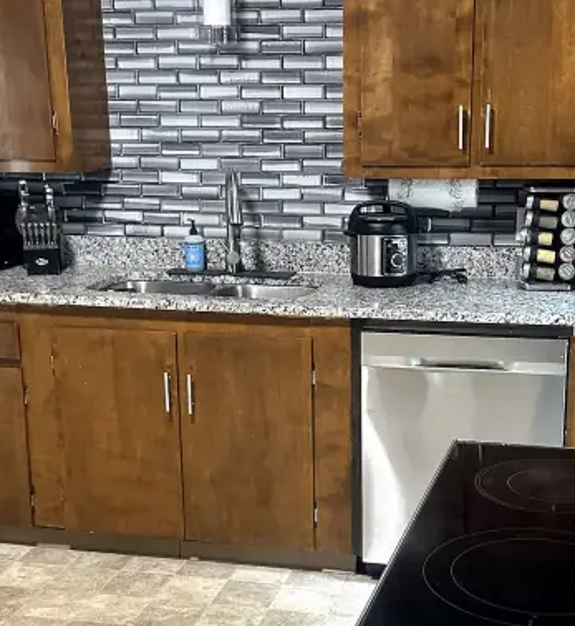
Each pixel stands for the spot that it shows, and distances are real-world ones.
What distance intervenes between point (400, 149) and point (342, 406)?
0.86 meters

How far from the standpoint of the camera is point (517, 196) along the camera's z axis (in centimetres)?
383

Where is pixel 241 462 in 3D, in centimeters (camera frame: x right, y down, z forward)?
(-16, 50, 367)

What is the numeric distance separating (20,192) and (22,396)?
2.78 ft

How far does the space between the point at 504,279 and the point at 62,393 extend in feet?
5.22

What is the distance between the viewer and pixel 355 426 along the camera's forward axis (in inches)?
139

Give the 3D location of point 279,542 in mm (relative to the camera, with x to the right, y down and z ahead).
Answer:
(-28, 782, 3706)

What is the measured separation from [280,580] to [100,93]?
1.89 metres

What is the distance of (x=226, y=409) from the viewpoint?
3.65 metres

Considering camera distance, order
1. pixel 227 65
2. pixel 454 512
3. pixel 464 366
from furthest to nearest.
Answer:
pixel 227 65
pixel 464 366
pixel 454 512

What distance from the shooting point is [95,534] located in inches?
154

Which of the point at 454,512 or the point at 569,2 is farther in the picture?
the point at 569,2

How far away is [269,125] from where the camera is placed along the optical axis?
4.03 m

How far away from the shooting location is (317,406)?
3561 mm

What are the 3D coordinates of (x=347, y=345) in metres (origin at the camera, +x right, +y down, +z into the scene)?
(0.19, 0.10, 3.49)

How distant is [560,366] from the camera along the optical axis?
10.9 ft

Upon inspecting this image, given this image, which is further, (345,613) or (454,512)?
(345,613)

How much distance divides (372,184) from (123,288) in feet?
3.19

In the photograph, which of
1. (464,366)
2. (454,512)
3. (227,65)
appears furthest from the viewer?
(227,65)

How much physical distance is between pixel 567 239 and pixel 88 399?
66.6 inches

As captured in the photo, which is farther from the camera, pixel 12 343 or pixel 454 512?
pixel 12 343

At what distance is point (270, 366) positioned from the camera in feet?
11.7

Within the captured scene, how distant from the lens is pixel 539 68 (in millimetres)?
3459
